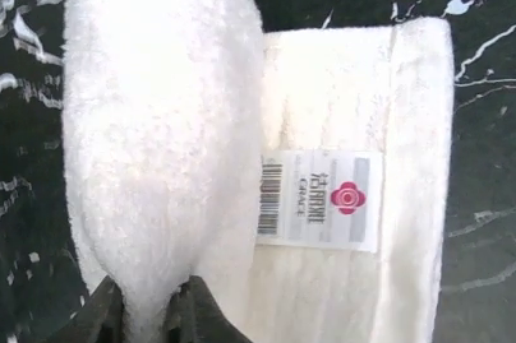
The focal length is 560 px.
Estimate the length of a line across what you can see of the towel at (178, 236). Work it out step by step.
Physical span: about 5.4 cm
Opposite edges: (72, 235), (254, 238)
Apparent span = sqrt((254 - 72)^2 + (238 - 235)^2) = 182 px
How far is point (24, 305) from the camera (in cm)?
21.3
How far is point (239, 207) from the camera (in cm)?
15.8
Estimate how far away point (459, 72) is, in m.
0.176
